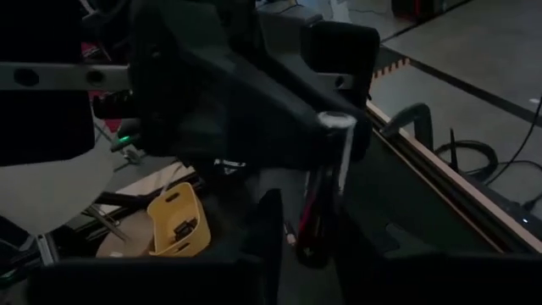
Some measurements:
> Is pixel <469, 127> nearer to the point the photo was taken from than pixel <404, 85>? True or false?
true
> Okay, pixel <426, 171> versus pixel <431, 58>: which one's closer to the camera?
pixel <426, 171>
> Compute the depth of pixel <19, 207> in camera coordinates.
393 millimeters
